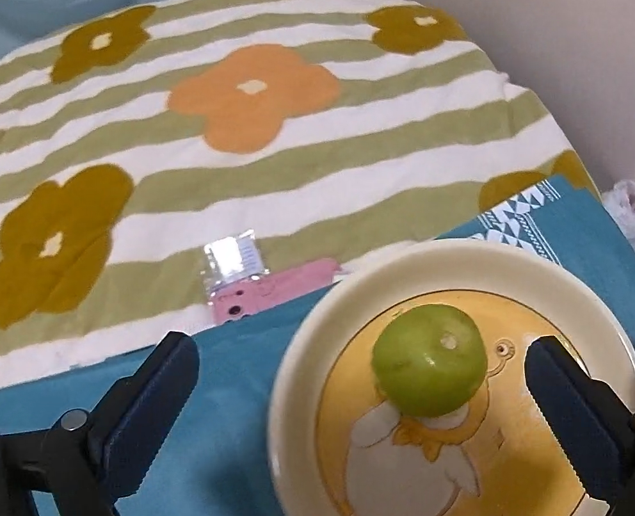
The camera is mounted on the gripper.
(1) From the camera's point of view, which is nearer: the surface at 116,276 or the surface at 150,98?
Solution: Depth-wise, of the surface at 116,276 and the surface at 150,98, the nearer is the surface at 116,276.
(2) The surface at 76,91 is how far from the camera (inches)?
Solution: The range from the camera to the surface at 76,91 is 25.4 inches.
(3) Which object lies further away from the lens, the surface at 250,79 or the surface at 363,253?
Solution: In terms of distance to the camera, between the surface at 250,79 and the surface at 363,253 the larger belongs to the surface at 250,79.
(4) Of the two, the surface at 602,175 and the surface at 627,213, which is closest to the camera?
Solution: Comparing how far the surface at 602,175 and the surface at 627,213 are from the camera, the nearer is the surface at 627,213.
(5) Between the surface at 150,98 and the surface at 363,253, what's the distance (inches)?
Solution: Between the surface at 150,98 and the surface at 363,253, the distance is 18.4 inches.
